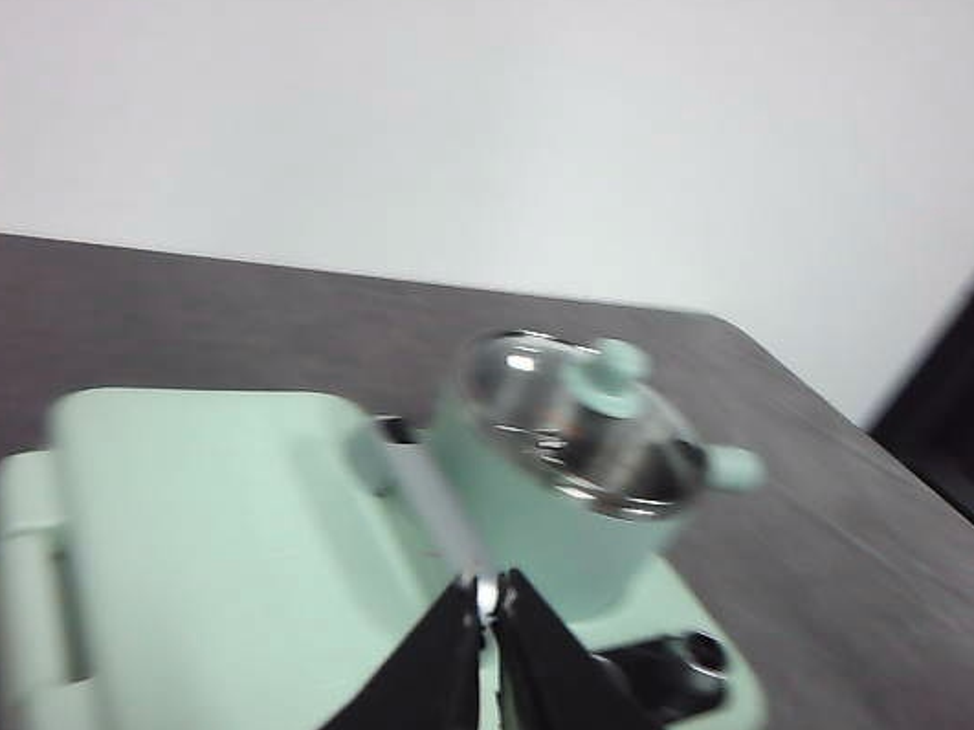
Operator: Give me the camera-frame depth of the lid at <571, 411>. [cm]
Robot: about 45.9 centimeters
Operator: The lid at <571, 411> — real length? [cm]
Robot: about 15.1 centimeters
